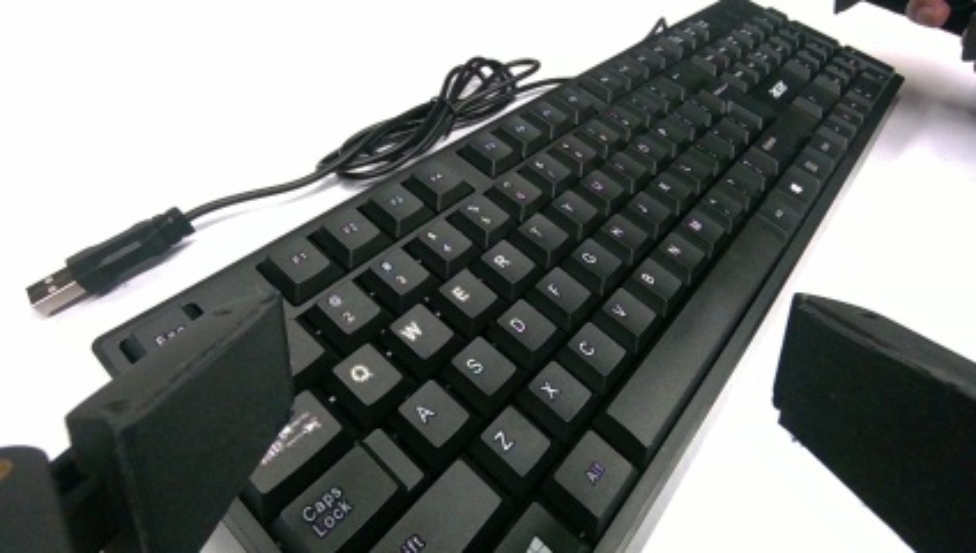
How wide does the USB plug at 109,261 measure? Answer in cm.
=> 1.2 centimetres
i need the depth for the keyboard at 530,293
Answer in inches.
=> 6.1 inches
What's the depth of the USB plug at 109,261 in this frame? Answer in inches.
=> 5.9 inches
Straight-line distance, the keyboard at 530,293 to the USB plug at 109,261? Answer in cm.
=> 12.8 centimetres
